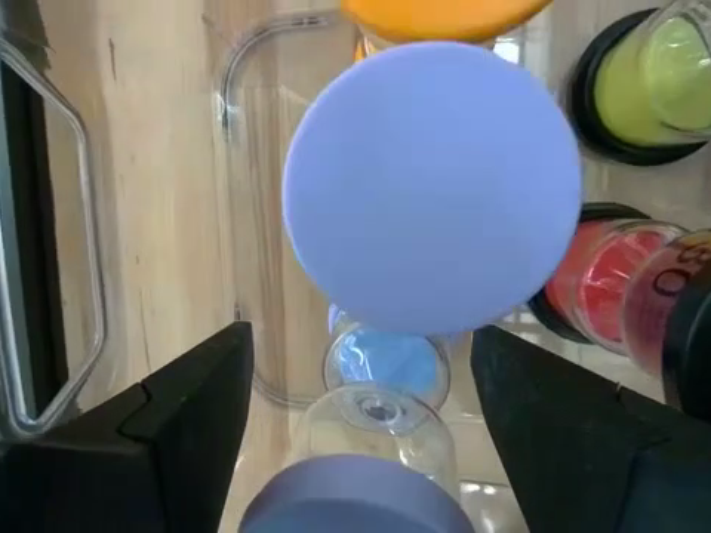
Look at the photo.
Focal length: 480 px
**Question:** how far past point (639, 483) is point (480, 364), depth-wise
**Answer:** 4.4 cm.

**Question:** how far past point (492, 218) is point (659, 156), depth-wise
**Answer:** 8.7 cm.

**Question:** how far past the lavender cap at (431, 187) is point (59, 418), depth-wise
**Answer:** 12.4 cm.

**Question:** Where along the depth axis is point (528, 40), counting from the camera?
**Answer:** 16.1 cm.

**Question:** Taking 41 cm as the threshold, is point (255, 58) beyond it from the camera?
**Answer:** Nope.

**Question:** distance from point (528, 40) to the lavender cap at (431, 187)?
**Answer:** 12.1 cm.

